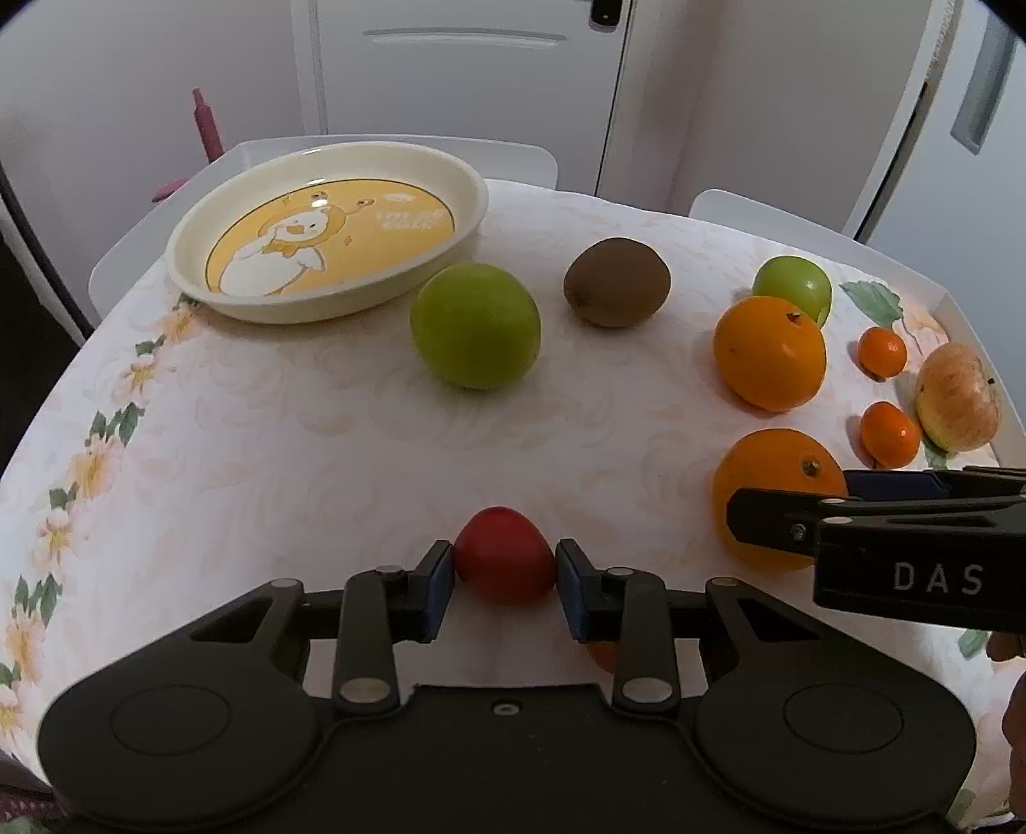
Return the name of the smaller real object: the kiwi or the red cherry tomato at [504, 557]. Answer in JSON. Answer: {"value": "red cherry tomato"}
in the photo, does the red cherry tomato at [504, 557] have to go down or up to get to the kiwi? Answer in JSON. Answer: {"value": "up"}
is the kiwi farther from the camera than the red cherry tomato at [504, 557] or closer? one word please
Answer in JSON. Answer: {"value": "farther"}
